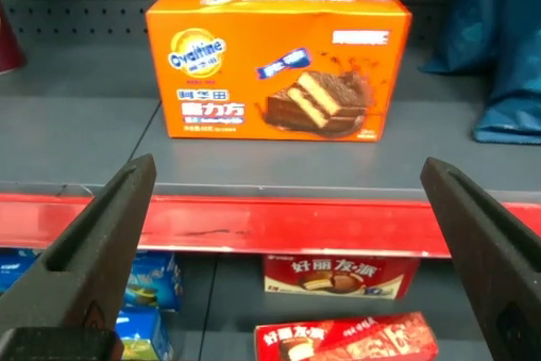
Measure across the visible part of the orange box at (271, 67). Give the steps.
True size ≈ 17.1 cm
Opposite edges: (155, 65), (396, 70)
Apparent size = sqrt((396 - 155)^2 + (70 - 65)^2) = 241 px
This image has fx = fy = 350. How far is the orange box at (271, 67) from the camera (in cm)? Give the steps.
Depth = focal length * true size / apparent size = 350 * 17.1 / 241 = 24.8 cm
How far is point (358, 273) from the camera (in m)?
0.58
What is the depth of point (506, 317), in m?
0.08
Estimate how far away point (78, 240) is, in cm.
8.2
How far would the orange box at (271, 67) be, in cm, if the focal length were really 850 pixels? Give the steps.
Depth = focal length * true size / apparent size = 850 * 17.1 / 241 = 60.3 cm
